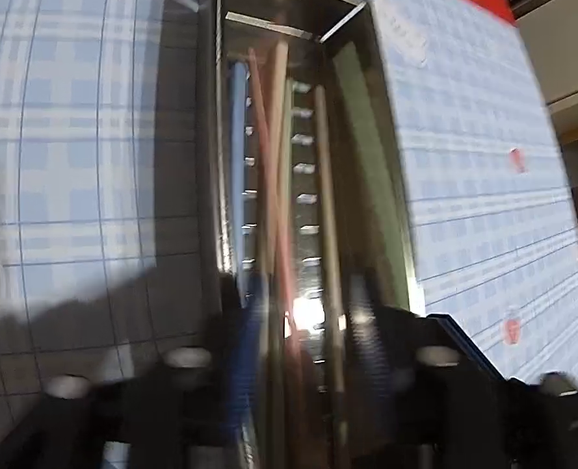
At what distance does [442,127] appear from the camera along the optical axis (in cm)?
27.6

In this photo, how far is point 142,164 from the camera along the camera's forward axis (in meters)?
0.16

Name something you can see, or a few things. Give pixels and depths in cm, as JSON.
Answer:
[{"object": "long steel utensil tray", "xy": [394, 159], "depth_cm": 18.4}]

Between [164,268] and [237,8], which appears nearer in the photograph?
[164,268]

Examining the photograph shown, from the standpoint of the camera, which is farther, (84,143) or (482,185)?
(482,185)

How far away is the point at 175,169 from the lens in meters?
0.17

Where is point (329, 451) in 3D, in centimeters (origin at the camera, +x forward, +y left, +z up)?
(18.5, -1.9, -11.3)

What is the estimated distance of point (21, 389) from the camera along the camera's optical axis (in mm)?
123

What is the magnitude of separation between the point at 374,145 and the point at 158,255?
4.59 inches

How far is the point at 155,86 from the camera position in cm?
17.0

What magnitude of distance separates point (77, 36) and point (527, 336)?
0.39m

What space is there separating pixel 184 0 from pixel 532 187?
1.140 ft

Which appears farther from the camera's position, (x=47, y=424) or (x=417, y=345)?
(x=417, y=345)

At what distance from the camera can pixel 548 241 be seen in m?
0.34

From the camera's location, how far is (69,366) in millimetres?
136

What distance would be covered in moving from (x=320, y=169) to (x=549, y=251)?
0.28 m

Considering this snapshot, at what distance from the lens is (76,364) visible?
0.14 meters

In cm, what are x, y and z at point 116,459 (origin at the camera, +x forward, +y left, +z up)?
(12.6, 6.6, -8.8)
